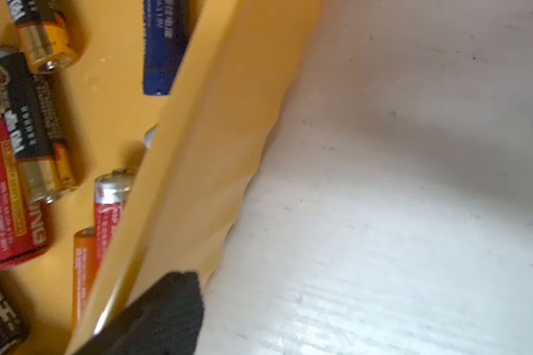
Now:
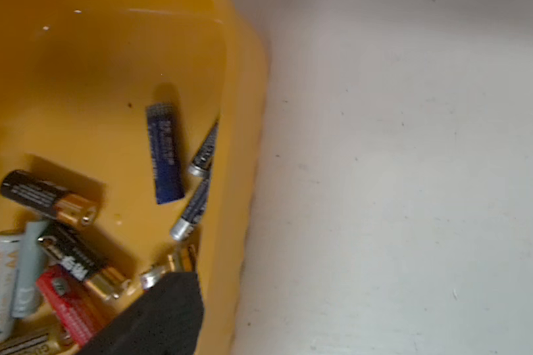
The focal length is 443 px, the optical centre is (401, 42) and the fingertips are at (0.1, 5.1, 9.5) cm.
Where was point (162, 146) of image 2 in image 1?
[157, 6]
